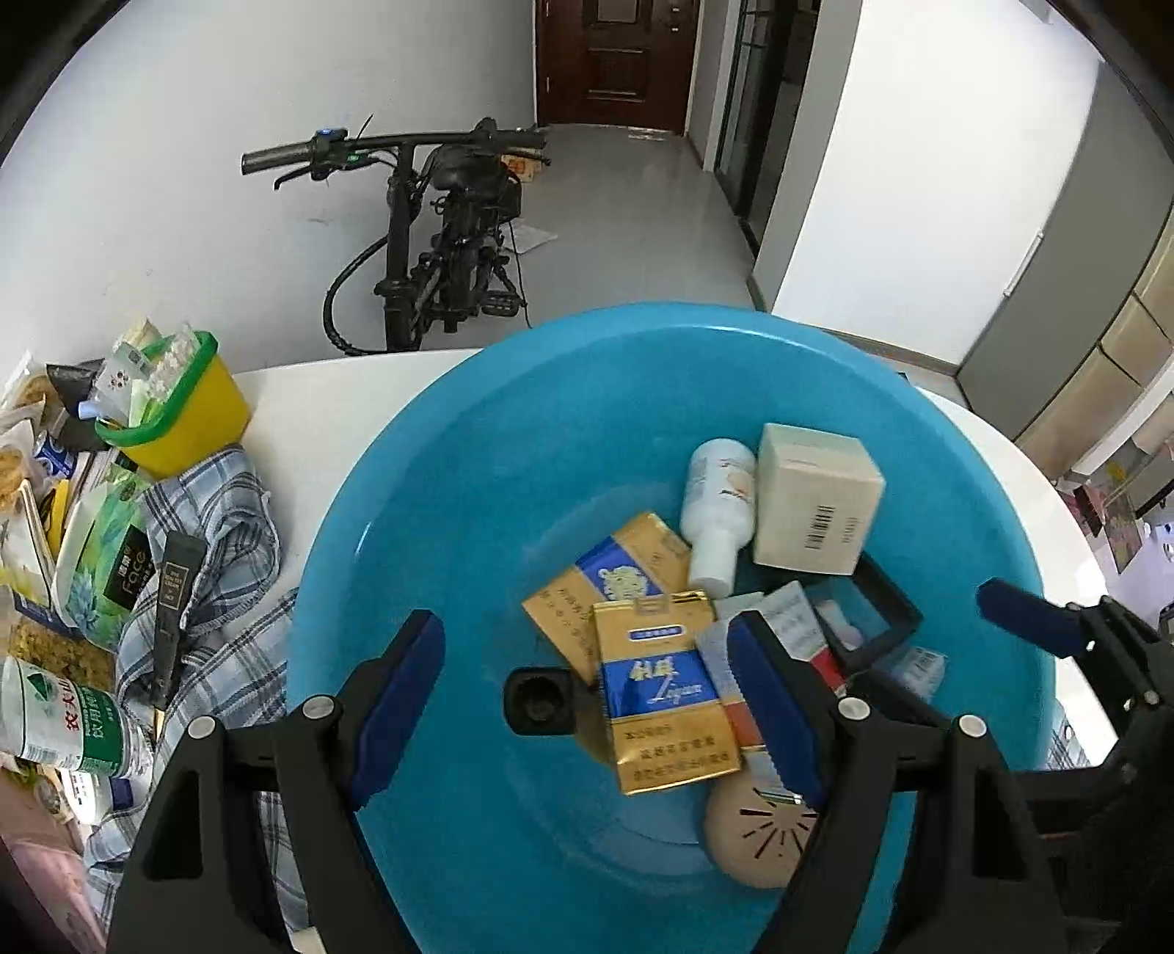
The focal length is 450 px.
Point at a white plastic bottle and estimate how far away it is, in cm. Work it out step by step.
Location: (719, 492)
Opposite edges: (681, 512), (754, 524)
Apparent span = √((754 - 681)² + (524 - 512)²) = 74 px
Real span ≈ 3.9 cm
Depth = focal length · real span / apparent span = 450 · 3.9 / 74 = 23.7 cm
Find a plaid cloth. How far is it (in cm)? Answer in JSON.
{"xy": [234, 680], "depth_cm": 17.1}
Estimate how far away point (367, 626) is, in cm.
14.7
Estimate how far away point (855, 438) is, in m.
0.224
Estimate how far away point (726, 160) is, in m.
2.107
